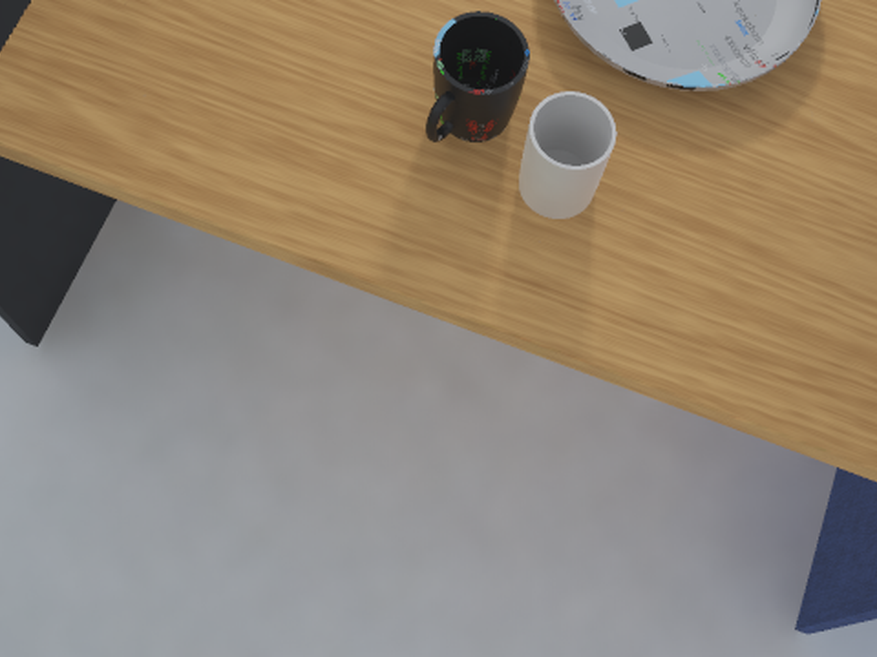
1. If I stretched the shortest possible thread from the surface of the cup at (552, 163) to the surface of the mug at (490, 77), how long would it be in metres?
0.03
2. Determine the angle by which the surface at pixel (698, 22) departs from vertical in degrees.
90
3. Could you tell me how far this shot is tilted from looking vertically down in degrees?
19
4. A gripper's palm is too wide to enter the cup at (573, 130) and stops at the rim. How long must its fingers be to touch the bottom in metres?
0.09
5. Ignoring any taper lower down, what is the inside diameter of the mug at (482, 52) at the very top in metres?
0.07
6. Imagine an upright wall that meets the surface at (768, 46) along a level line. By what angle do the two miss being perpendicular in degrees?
21
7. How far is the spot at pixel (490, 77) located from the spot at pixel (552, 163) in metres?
0.16
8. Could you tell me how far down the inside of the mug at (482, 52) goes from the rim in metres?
0.09
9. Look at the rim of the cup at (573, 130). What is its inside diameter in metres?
0.06
